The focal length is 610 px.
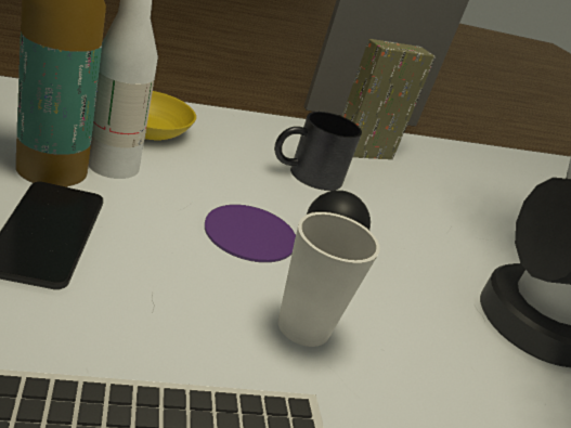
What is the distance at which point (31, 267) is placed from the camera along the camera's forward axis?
518mm

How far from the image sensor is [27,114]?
1.980 feet

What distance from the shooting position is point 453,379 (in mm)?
560

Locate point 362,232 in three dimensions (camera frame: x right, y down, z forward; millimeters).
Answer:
(66, 16, 536)

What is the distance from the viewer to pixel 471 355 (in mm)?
597

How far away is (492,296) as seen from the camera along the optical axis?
650 millimetres

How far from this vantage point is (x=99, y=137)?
0.67 meters

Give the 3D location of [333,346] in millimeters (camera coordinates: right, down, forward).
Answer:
(43, 119, 553)

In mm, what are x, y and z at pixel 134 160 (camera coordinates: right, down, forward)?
(-172, -60, 694)

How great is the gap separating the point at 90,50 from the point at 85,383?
0.32 meters

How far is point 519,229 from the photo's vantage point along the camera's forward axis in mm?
641

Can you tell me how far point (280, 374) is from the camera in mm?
505

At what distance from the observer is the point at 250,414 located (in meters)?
0.44
